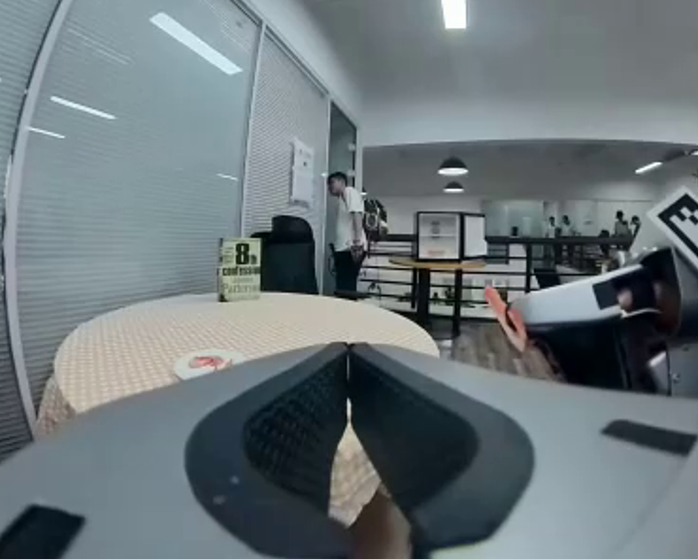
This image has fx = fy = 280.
How far is pixel (144, 161) from me, looking through this camera (m)?
=> 0.91
For the log: distance between pixel (380, 2) and pixel (419, 108) (m)?
=> 1.34
the depth at pixel (334, 280) (m)?
=> 2.70
